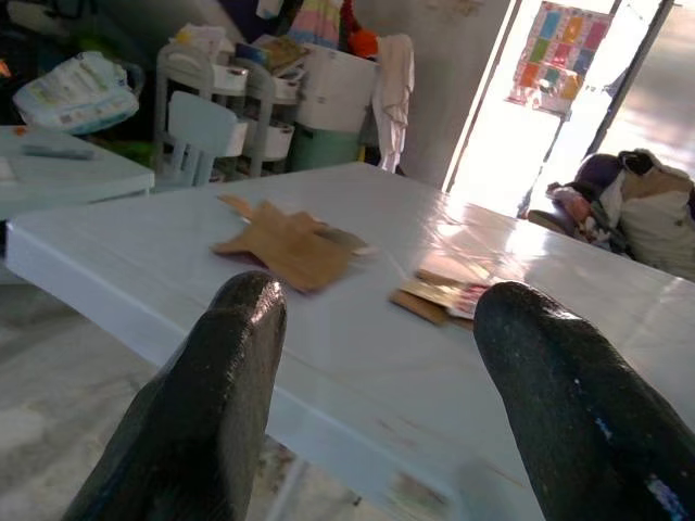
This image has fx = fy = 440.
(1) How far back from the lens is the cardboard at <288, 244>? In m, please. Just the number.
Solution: 0.423
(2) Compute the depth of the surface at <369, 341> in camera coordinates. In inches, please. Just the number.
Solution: 13.7
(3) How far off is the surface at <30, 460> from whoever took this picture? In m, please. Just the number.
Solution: 0.934
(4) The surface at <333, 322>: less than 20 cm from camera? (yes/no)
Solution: no
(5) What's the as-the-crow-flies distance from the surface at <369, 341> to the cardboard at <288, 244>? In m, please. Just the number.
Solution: 0.132
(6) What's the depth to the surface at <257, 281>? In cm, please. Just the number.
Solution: 10.0
